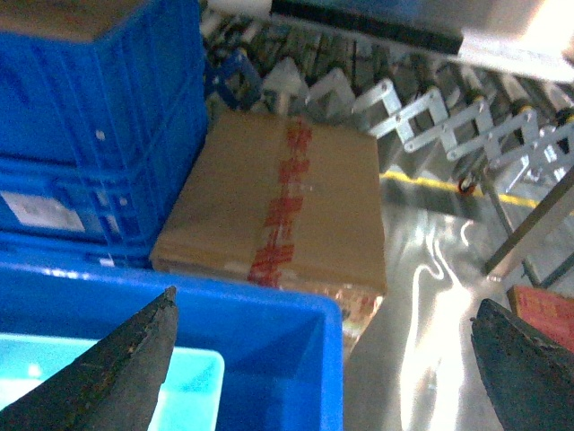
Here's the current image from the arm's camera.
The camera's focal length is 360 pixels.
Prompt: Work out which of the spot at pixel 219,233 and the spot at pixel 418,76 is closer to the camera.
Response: The spot at pixel 219,233 is the nearer one.

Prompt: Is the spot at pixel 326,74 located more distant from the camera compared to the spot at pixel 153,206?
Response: yes

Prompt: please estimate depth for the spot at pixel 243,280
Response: The camera is 22.3 inches from the spot at pixel 243,280.

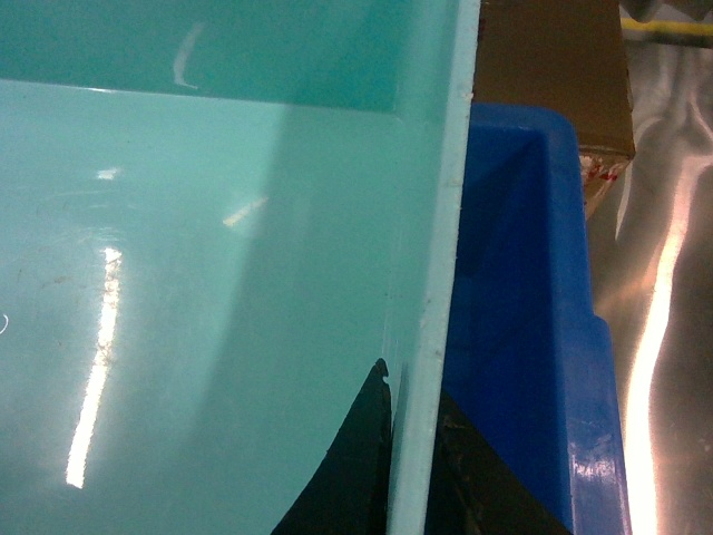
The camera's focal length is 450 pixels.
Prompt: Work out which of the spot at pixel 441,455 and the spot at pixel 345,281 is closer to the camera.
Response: The spot at pixel 441,455 is the nearer one.

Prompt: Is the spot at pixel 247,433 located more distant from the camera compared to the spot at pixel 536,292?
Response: no

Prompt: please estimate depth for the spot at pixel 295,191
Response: The camera is 6.9 inches from the spot at pixel 295,191.

